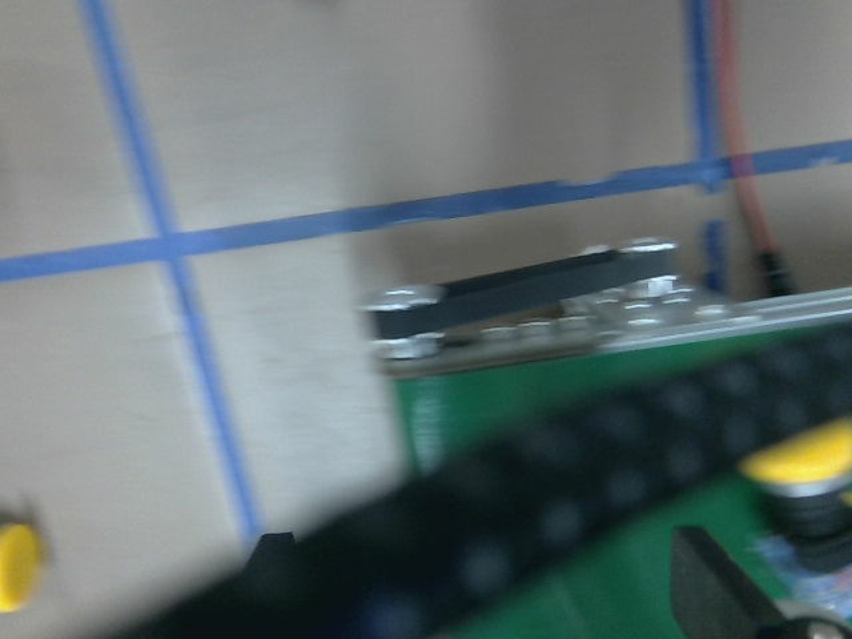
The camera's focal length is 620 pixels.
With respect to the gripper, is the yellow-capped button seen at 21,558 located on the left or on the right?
left
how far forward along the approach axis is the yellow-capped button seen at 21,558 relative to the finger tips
12.6 cm
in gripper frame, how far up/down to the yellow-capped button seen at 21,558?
down: 7.1 cm
